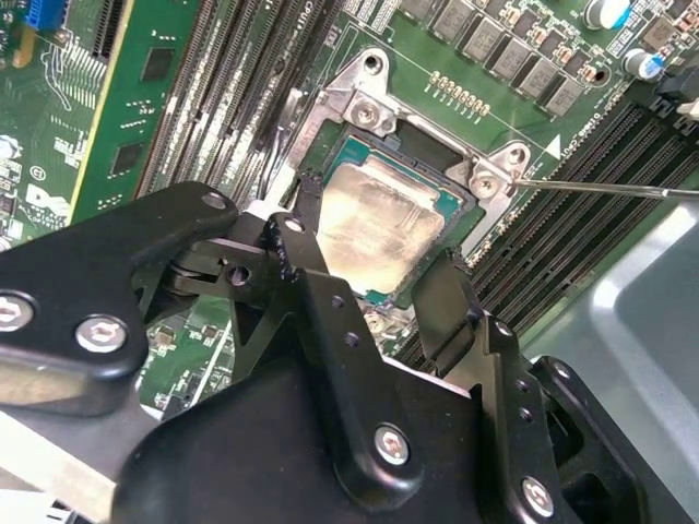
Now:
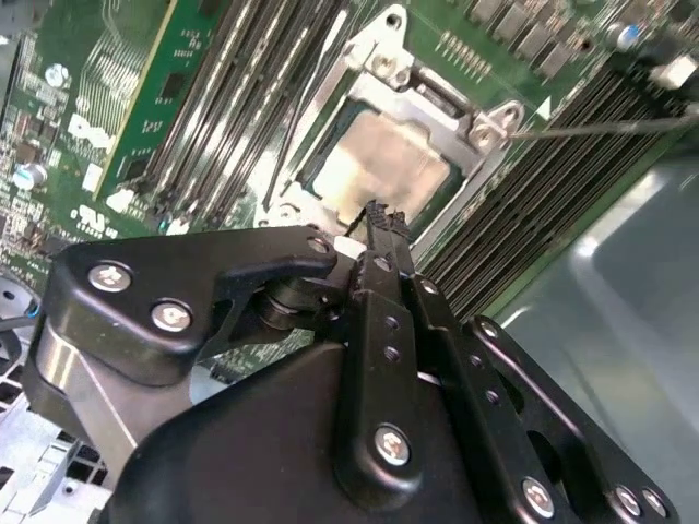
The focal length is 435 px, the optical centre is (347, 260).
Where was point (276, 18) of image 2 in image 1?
[239, 69]
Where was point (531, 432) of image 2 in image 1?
on the gripper
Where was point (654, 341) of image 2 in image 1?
[695, 420]
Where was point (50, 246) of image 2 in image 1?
hidden
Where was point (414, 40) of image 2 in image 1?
[399, 83]
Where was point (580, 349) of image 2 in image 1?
hidden
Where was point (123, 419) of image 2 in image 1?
on the gripper
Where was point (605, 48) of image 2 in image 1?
[623, 77]
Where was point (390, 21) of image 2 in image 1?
[369, 64]
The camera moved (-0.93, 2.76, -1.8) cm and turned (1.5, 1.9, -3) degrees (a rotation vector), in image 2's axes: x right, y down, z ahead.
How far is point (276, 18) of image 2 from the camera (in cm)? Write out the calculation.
In image 1: (239, 69)
Lens distortion: small
Corrected for the turn = (239, 69) rotated by (-1.5, -1.9, 3) degrees = (235, 75)
Shift in y = 75 - 18 = 57 px
Pixels from centre = 75 - 260 = -185 px
Depth = (focal length * move down - pixels from centre * move ahead) / shift = (435 * 2.76 - (-185) * (-1.8)) / 57 = (1200.6 - 333) / 57 = 867.6 / 57 = 15.2 cm
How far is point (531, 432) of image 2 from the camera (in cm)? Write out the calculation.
In image 1: it moves with the camera, so can't triangulate
Estimated depth ≈ 9.8 cm
